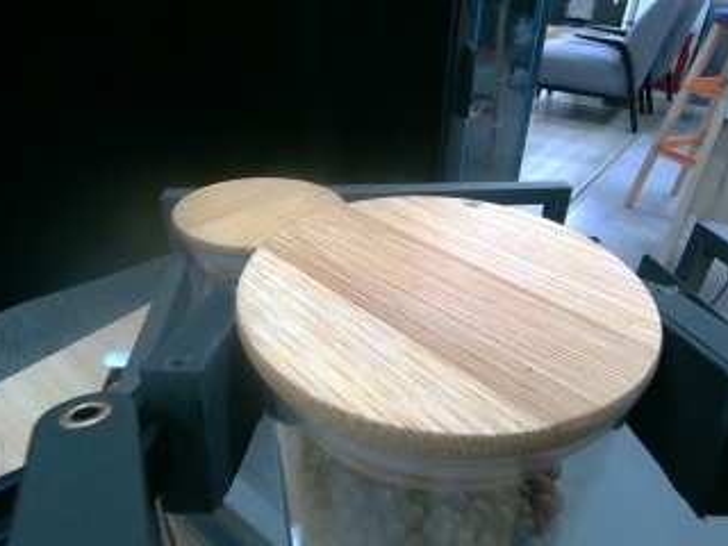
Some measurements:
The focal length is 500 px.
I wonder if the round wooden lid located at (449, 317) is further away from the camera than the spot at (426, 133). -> No
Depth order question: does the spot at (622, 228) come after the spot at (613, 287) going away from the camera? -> Yes
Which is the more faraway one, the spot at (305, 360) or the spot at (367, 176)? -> spot at (367, 176)
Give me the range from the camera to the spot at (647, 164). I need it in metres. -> 2.12
